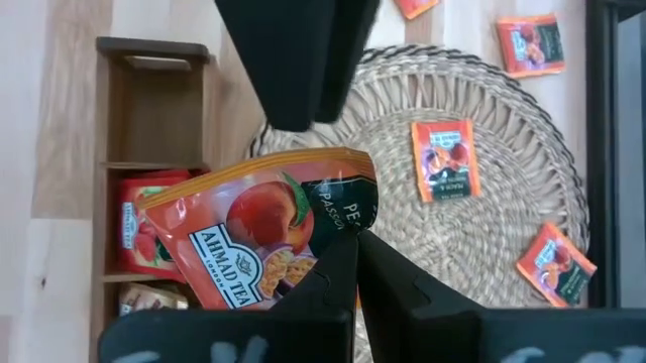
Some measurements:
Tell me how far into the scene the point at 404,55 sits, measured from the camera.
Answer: approx. 32.1 cm
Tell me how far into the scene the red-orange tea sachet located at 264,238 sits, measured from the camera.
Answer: approx. 11.0 cm
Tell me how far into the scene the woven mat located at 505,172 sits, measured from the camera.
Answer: approx. 33.9 cm
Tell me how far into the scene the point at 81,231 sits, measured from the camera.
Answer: approx. 25.7 cm
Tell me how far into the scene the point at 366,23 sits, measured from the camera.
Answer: approx. 9.9 cm
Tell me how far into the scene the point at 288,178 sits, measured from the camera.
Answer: approx. 10.9 cm
